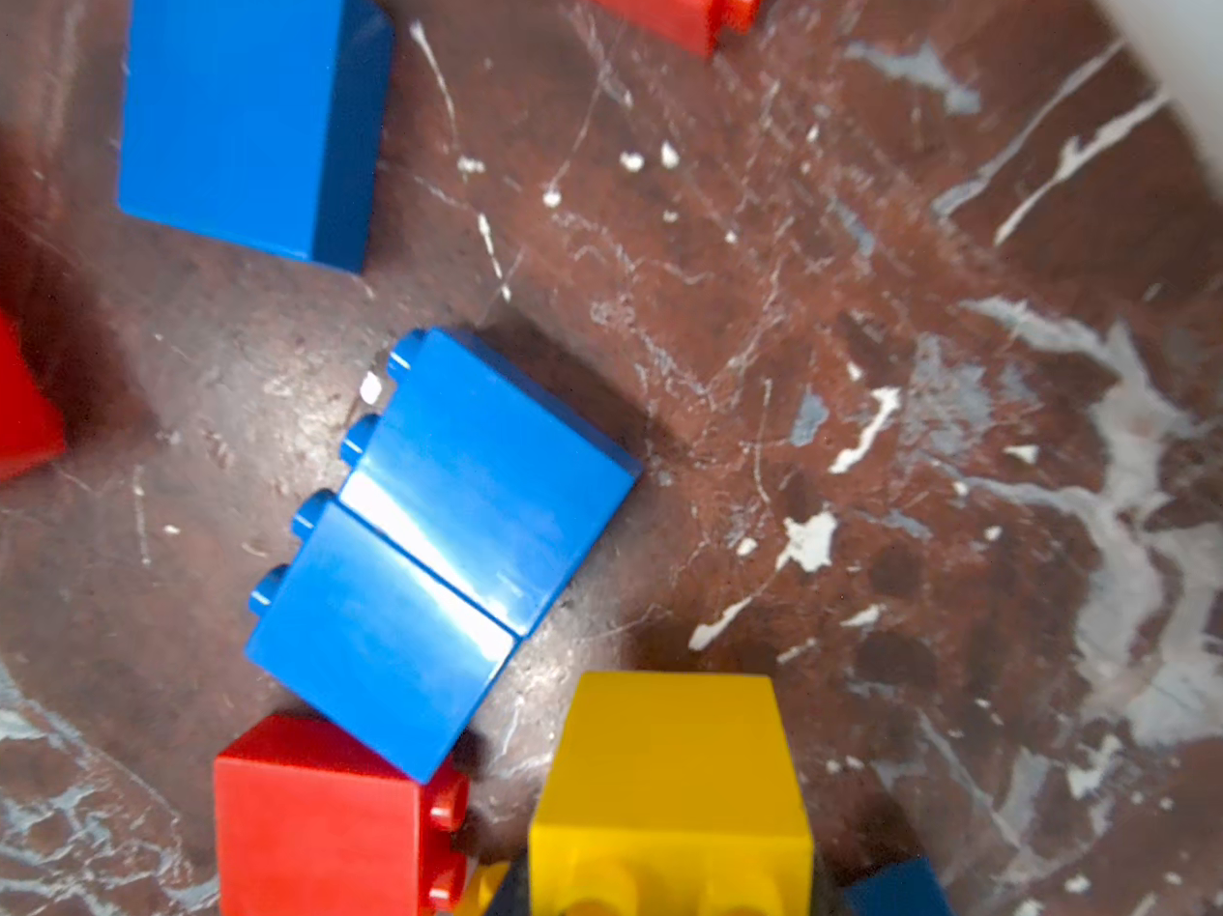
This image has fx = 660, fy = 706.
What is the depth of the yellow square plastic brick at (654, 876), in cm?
7.5
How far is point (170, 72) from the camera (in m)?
0.098
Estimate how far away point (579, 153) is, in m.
0.109
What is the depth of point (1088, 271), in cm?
10.6
